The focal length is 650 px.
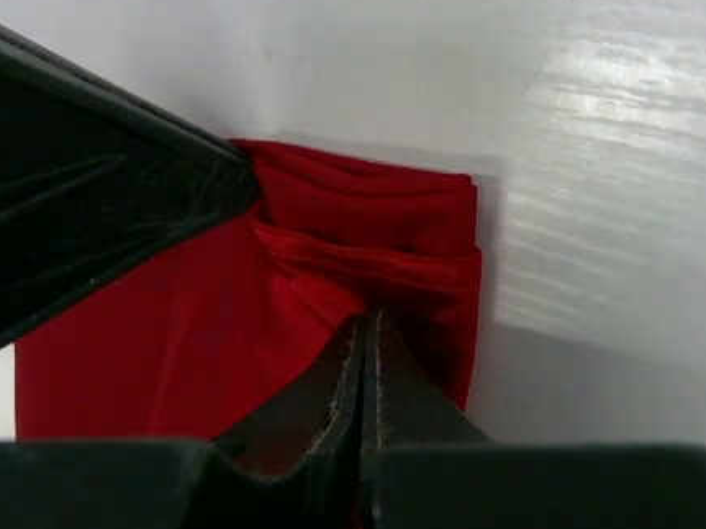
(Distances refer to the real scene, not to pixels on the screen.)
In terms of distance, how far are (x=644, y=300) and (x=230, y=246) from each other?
105mm

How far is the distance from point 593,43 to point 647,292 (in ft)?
0.156

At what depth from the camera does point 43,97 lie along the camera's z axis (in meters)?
0.124

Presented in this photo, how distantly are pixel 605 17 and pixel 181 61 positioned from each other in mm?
112

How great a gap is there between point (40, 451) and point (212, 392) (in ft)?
0.518

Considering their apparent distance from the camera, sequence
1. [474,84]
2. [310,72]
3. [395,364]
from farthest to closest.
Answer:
[310,72] > [474,84] > [395,364]

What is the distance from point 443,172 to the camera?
0.451ft

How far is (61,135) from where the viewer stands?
0.423 feet

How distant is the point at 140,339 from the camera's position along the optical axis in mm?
199

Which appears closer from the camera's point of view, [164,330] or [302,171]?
[302,171]

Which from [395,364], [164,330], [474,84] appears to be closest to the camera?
[395,364]

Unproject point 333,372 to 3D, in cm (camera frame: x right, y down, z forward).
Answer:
(-0.3, 1.7, 10.5)

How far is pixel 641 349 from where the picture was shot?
0.121 metres

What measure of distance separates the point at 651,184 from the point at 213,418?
13.5 cm

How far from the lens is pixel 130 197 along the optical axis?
0.472 feet

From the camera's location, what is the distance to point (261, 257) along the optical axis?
0.553 ft

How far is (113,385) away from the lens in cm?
20.4

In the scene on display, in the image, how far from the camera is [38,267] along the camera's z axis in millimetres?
134

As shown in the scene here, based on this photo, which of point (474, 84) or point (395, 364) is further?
point (474, 84)

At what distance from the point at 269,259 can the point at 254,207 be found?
0.014m

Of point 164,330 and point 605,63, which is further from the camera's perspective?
point 164,330

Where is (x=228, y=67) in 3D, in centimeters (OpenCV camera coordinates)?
(-3.2, -5.1, 16.8)

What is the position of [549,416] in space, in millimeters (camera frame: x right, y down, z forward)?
(41, 32, 134)
